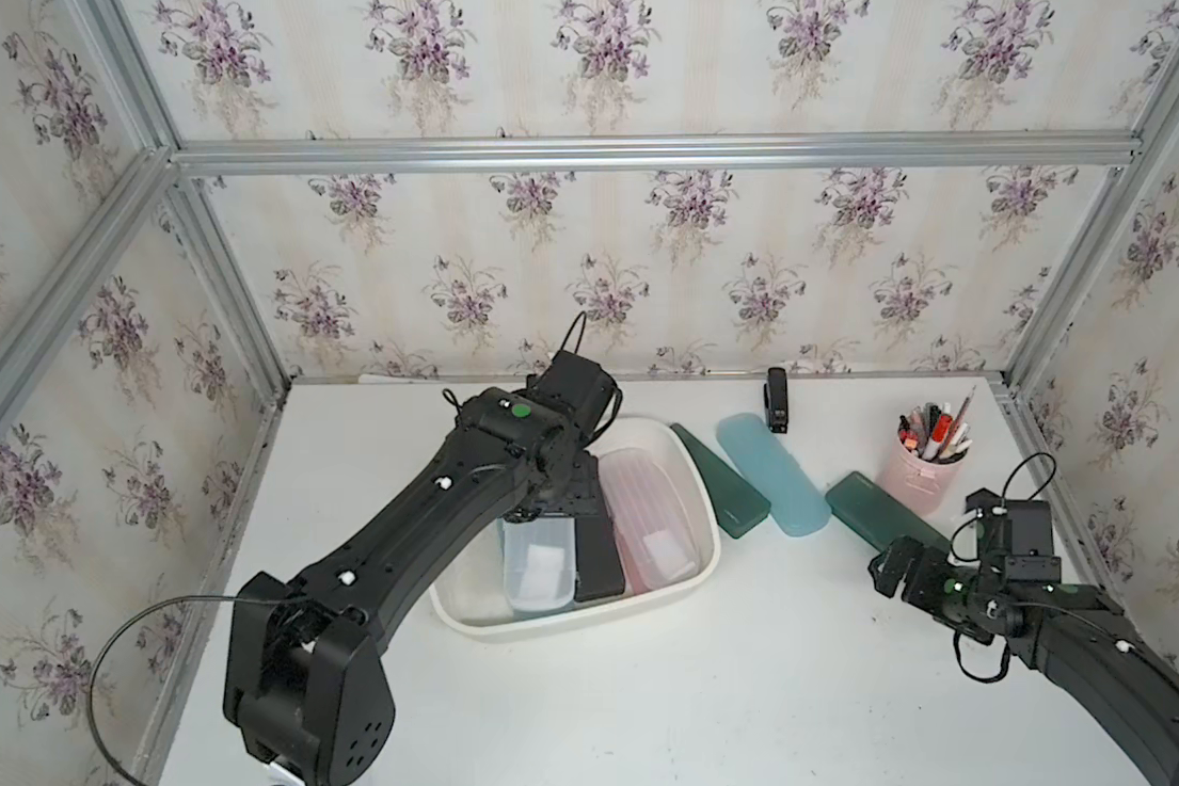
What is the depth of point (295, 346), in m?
1.215
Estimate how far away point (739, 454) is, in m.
1.137
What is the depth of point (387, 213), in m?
1.049
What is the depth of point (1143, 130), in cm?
95.5
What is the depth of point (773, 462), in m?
1.130
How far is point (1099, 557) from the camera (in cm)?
108.7
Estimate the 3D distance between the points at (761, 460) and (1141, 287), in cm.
53.6
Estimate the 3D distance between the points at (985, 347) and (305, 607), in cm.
112.5
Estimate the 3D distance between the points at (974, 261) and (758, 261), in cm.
31.4
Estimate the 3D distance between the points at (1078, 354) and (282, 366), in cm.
121.1
